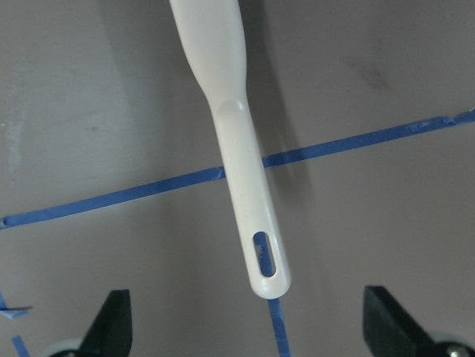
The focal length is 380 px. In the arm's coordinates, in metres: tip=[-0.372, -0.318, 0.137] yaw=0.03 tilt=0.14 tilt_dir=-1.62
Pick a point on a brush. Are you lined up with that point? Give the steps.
Brush: pixel (229, 86)
Going straight down, the gripper lands at: (237, 228)
Gap right in the image ≈ -0.004 m
Gap up in the image ≈ 0.082 m
Image right, in the arm's axes = (cos(yaw), sin(yaw)) = (cos(0.03), sin(0.03)) = (1.000, 0.030)
Image up, in the arm's axes = (-sin(yaw), cos(yaw)) = (-0.030, 1.000)
Move = gap right × image right + gap up × image up = -0.004 × (1.000, 0.030) + 0.082 × (-0.030, 1.000) = (-0.006, 0.082) m
Goal = tip + move = (-0.372, -0.318) + (-0.006, 0.082) = (-0.378, -0.236) m
Distance to move = √((-0.006)² + 0.082²) = 0.082 m
Lined up (within 0.02 m)? 0.082 ≥ 0.02, so no
